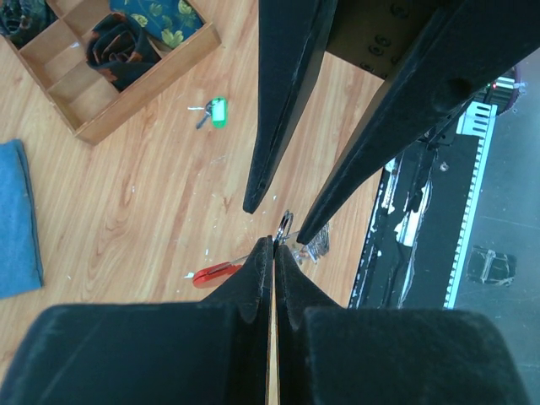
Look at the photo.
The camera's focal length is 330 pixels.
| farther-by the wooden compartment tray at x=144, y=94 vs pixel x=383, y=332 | 46.5 cm |
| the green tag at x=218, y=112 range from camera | 49.9 cm |
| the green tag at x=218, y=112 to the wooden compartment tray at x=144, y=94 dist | 11.6 cm |
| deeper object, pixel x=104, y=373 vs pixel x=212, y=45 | pixel x=212, y=45 |
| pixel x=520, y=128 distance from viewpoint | 45.1 cm |
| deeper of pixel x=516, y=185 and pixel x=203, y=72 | pixel x=203, y=72 |
